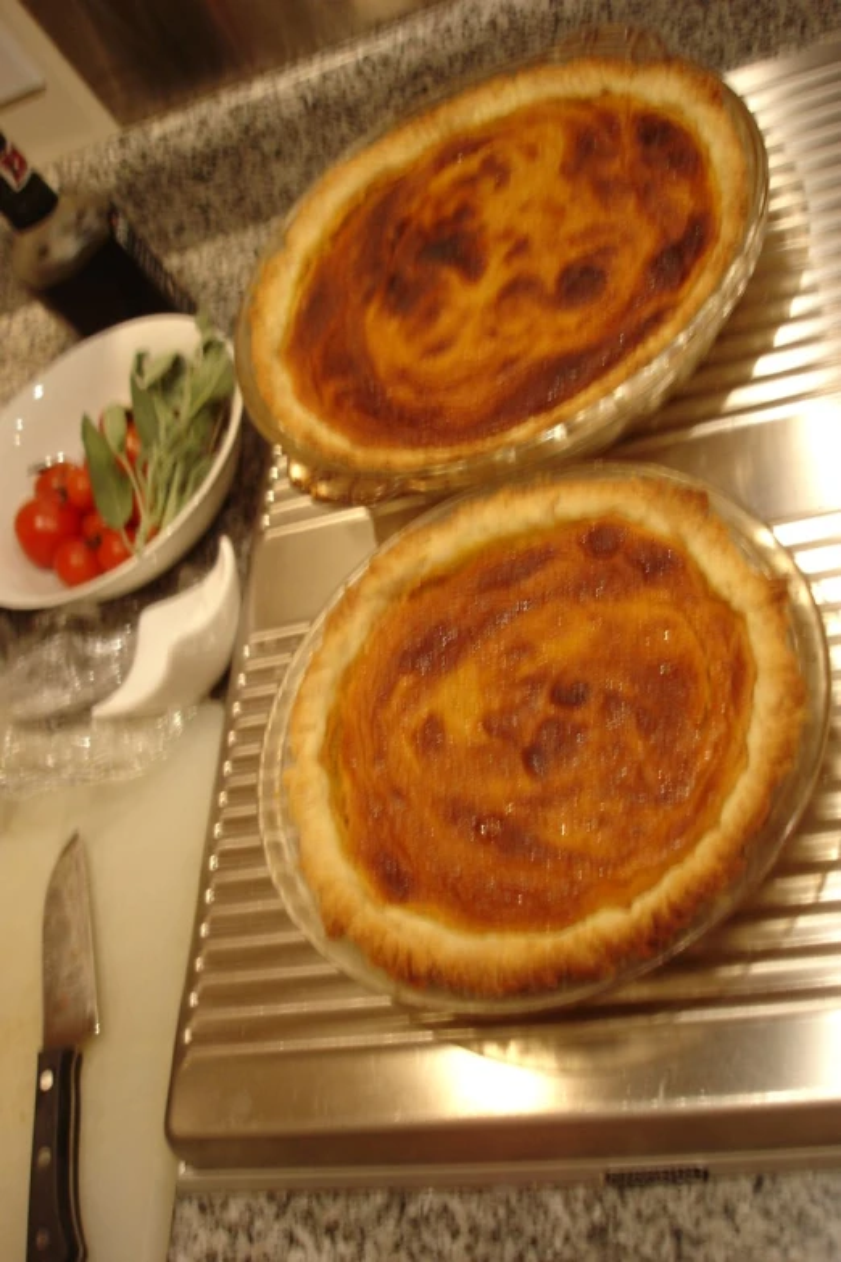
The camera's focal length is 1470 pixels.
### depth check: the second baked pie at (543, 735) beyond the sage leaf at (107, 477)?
No

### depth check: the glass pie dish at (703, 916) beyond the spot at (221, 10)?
No

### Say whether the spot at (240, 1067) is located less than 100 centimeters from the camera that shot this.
Yes

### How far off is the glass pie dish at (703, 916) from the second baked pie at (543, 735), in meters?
0.104 meters

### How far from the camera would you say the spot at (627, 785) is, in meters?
0.570 meters

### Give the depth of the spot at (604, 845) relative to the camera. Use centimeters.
56.3 centimeters

